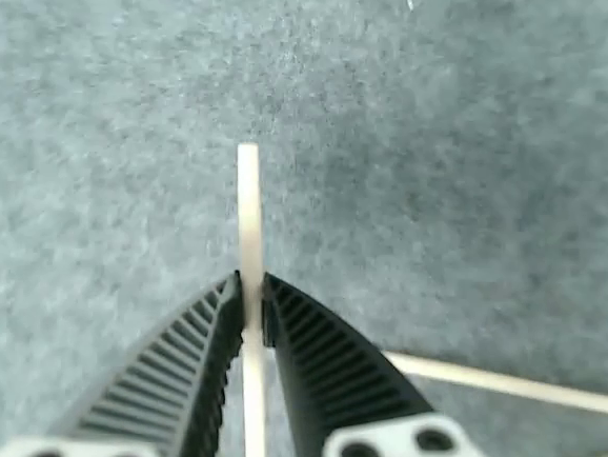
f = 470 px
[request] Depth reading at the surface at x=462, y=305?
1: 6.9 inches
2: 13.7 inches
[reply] 1
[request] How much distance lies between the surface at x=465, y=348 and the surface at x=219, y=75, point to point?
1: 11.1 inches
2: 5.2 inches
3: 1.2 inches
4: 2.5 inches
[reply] 2
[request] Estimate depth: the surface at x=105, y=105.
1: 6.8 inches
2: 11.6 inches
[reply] 1
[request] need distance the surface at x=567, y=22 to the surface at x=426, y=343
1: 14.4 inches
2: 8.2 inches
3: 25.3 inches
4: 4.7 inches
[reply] 4
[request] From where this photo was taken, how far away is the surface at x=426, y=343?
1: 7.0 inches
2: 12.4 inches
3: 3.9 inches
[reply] 1
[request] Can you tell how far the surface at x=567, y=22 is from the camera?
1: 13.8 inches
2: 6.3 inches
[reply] 2
